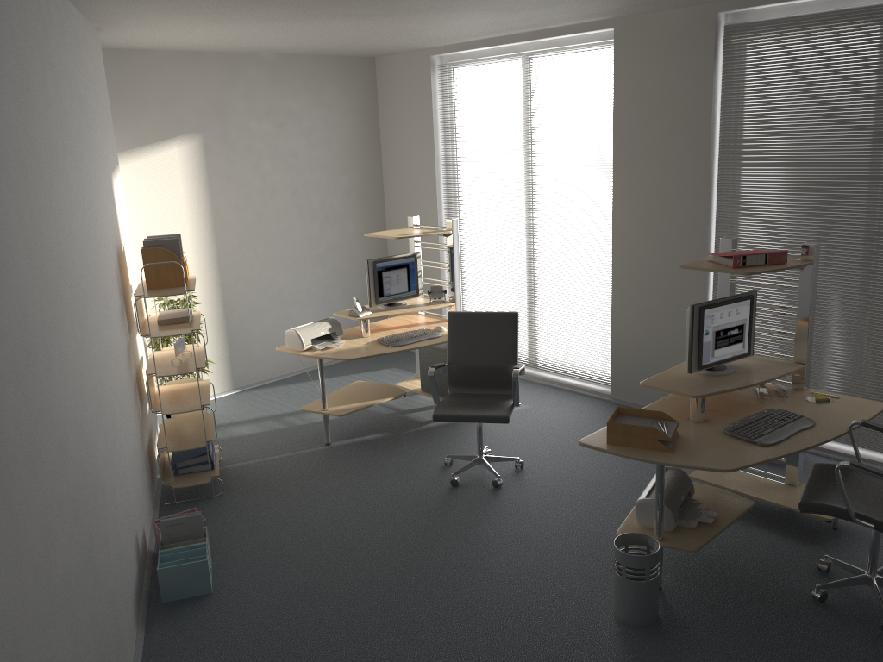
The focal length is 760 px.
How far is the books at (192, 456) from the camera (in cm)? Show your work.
Endpoints: (170, 463), (213, 455)
True span ≈ 29.9 cm
Span in the image = √((213 - 170)² + (463 - 455)²) = 44 px
Depth = focal length × true span / span in the image = 760 × 29.9 / 44 = 516.5 cm
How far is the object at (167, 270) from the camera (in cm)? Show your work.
Endpoints: (143, 280), (187, 280)
True span ≈ 28.2 cm
Span in the image = 187 - 143 = 44 px
Depth = focal length × true span / span in the image = 760 × 28.2 / 44 = 487.1 cm
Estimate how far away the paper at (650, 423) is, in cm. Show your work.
Endpoints: (618, 415), (675, 430)
True span ≈ 29.1 cm
Span in the image = √((675 - 618)² + (430 - 415)²) = 59 px
Depth = focal length × true span / span in the image = 760 × 29.1 / 59 = 374.8 cm
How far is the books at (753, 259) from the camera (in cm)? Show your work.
Endpoints: (709, 259), (787, 256)
True span ≈ 42.8 cm
Span in the image = √((787 - 709)² + (259 - 256)²) = 78 px
Depth = focal length × true span / span in the image = 760 × 42.8 / 78 = 417.0 cm
